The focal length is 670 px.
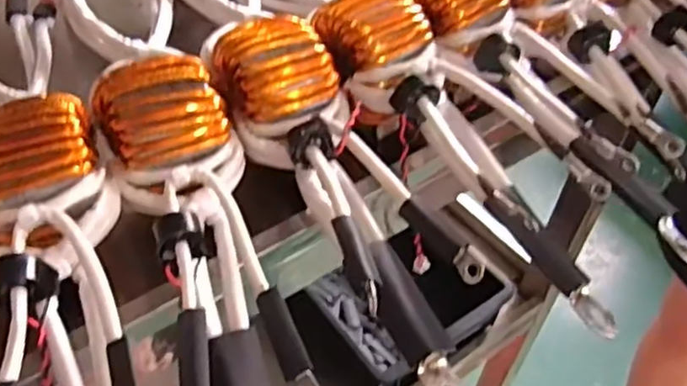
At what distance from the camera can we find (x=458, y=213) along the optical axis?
48.4 cm

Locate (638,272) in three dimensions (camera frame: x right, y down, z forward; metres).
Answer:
(0.695, 0.188, 1.602)

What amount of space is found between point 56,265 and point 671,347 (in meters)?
0.89

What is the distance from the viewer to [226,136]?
364 millimetres

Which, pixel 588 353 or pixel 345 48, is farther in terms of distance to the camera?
pixel 588 353

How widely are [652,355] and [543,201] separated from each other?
427 millimetres

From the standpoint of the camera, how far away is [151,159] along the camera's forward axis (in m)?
0.35

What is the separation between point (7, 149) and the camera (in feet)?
1.05

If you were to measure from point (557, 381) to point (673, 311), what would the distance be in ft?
1.84

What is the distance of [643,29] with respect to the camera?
486 millimetres

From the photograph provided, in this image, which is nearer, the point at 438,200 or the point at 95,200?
the point at 95,200

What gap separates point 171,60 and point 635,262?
146.6 centimetres

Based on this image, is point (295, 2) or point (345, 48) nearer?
point (345, 48)

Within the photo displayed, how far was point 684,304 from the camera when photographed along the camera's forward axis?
88.9cm

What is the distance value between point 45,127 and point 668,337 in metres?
0.90

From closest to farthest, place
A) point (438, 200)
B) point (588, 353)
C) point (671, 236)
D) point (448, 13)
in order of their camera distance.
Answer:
point (671, 236) < point (448, 13) < point (438, 200) < point (588, 353)

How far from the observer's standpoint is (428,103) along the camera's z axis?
1.260 feet

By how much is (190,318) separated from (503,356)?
77.0 centimetres

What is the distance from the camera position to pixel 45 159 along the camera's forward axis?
0.33 m

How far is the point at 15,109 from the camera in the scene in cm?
32.9

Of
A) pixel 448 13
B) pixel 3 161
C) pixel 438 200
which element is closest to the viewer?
pixel 3 161

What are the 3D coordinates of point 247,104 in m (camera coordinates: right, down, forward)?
(-0.054, -0.050, 0.377)

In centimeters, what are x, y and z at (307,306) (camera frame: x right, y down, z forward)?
(-4.2, 13.2, 79.3)
